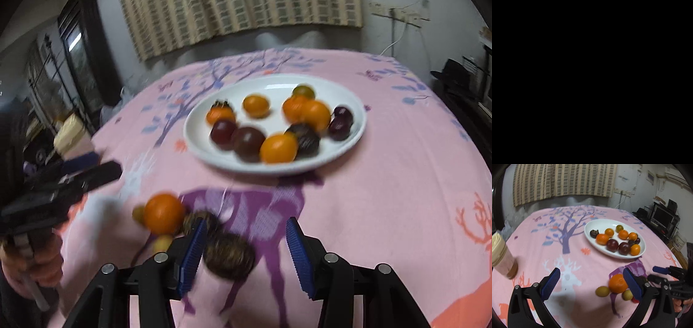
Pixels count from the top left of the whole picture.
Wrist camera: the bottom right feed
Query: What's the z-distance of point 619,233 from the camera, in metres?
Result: 0.301 metres
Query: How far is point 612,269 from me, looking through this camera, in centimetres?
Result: 20.0 centimetres
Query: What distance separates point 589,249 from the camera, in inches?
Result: 9.7 inches
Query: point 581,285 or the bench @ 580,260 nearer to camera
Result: Point 581,285
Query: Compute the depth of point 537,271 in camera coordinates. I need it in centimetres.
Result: 16.2 centimetres
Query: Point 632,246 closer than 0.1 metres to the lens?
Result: No
